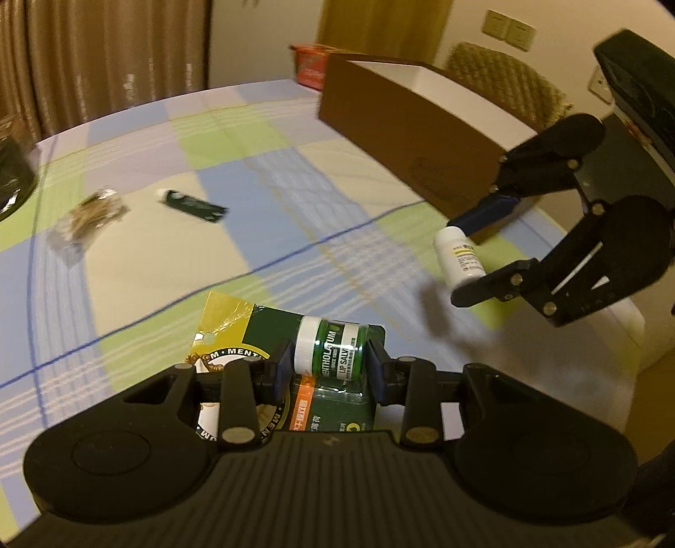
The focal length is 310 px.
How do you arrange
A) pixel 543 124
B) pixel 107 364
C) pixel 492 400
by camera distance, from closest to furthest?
pixel 492 400
pixel 107 364
pixel 543 124

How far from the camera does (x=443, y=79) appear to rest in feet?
1.60

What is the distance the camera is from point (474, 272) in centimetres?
18.5

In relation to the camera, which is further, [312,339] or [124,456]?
[312,339]

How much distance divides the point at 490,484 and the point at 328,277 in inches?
9.03

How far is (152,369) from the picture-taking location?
186 mm

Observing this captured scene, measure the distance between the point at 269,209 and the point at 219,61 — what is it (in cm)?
113.2

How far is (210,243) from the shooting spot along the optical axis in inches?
10.53

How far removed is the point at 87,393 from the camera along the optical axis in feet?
0.52

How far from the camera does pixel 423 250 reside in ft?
1.02

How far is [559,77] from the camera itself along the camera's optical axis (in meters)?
0.57

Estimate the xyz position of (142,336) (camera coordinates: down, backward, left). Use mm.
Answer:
(49, -199, 139)

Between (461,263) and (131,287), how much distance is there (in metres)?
0.25

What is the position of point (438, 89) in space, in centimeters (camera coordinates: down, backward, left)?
(-34.4, -50.8, -20.5)

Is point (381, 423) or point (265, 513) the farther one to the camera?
point (381, 423)

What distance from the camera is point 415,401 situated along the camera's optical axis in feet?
0.24

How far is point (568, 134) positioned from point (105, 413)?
0.891 feet
